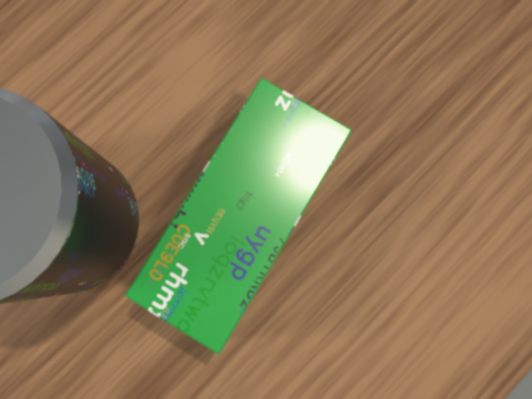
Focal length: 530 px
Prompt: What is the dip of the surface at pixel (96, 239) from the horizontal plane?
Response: 90 deg

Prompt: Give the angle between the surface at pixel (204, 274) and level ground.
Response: 0 deg

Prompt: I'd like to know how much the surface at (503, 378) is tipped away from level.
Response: 0 deg

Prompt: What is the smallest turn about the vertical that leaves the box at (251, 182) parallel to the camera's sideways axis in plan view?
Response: 59 deg

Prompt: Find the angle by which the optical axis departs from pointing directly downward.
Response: 8 deg

